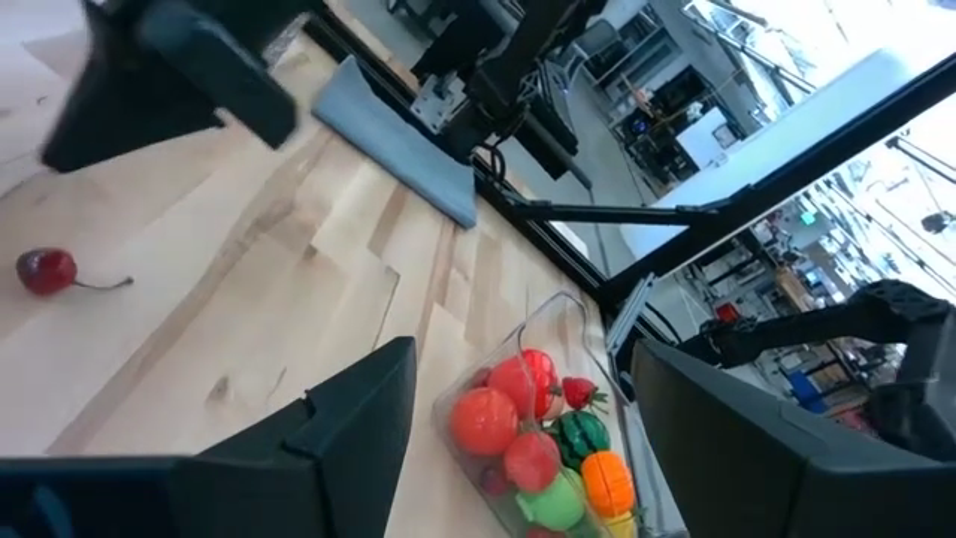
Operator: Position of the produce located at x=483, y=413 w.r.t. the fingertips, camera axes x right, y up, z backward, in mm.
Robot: (-9, -91, -272)
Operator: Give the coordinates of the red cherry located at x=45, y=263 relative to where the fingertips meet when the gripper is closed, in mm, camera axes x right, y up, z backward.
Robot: (-226, 24, -127)
